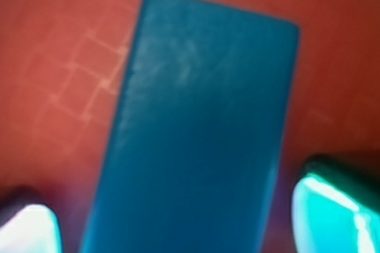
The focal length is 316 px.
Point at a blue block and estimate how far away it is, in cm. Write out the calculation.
Pixel: (199, 165)
Opposite edges: (107, 152), (273, 190)
Apparent span = √((273 − 107)² + (190 − 152)²) = 170 px
True span ≈ 3.7 cm
Distance = focal length × true span / apparent span = 316 × 3.7 / 170 = 6.9 cm
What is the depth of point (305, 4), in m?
0.076
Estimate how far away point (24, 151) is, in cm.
7.1
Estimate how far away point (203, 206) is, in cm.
6.7
